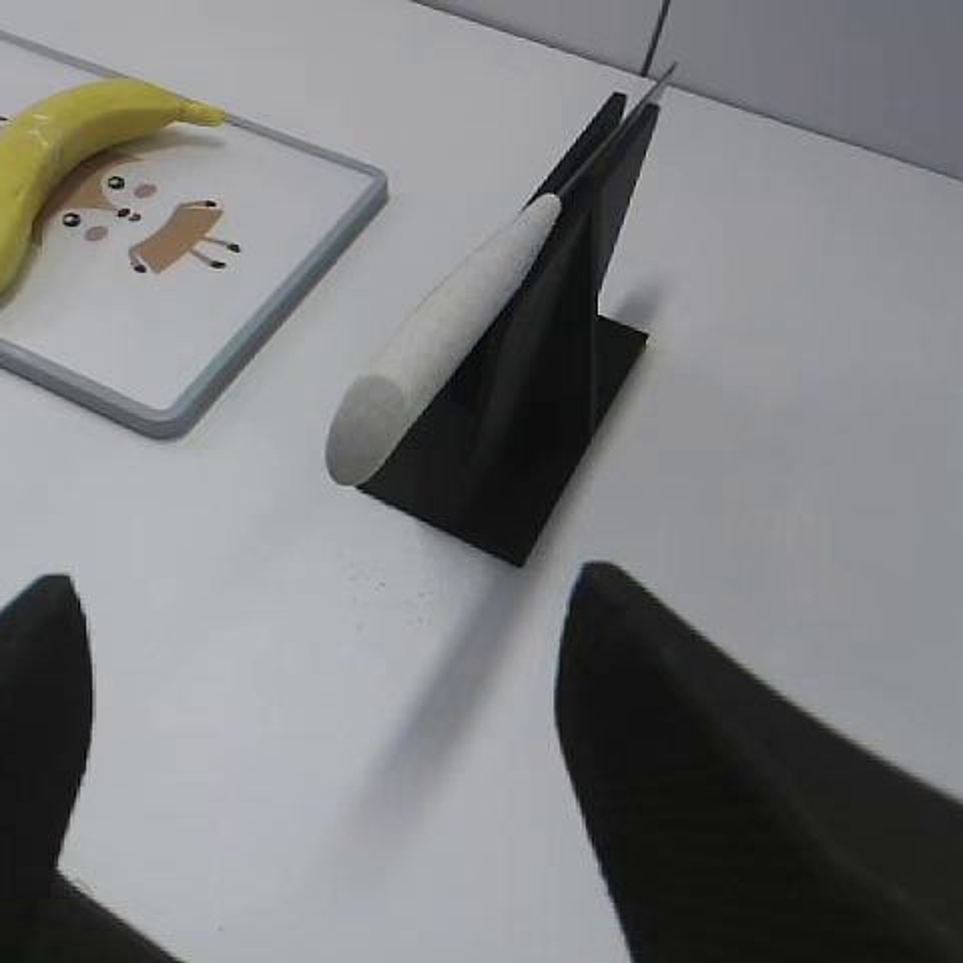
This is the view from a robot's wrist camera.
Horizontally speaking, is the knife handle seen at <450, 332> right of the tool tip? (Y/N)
Y.
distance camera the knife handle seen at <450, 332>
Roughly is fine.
28 cm.
